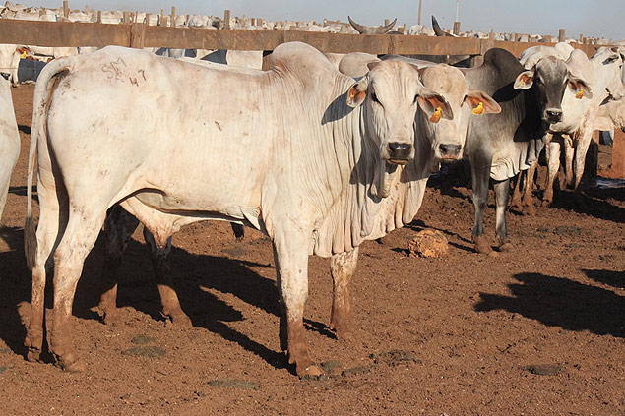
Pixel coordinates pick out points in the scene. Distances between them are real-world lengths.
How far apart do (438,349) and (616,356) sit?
1.18 meters

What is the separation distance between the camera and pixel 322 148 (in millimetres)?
5191

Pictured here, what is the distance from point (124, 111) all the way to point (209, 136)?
549mm

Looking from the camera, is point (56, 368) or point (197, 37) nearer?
point (56, 368)

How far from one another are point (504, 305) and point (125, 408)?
11.4 feet

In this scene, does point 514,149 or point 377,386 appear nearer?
point 377,386

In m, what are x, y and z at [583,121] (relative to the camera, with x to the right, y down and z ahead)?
(3.77, -1.21, 11.12)

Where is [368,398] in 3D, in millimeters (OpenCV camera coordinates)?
(325, 1105, 4613)

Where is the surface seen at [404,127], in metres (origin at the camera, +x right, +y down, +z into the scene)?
(0.55, -0.49, 4.81)

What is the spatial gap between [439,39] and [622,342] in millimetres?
6283

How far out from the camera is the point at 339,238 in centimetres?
535

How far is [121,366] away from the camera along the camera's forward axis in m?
5.02

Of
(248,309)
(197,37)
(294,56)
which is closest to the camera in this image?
(294,56)

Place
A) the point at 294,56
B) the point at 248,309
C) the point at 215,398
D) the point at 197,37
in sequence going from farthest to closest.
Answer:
the point at 197,37, the point at 248,309, the point at 294,56, the point at 215,398

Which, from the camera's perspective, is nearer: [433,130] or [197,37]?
[433,130]

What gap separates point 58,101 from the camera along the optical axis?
15.2 ft

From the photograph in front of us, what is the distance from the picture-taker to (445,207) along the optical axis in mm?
10711

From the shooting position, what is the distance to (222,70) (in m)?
5.32

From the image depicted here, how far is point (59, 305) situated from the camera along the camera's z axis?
187 inches

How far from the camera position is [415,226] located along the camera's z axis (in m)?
9.70

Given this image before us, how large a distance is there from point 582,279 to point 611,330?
1519 mm

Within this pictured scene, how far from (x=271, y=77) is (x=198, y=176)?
88cm

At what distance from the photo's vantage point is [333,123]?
521 cm
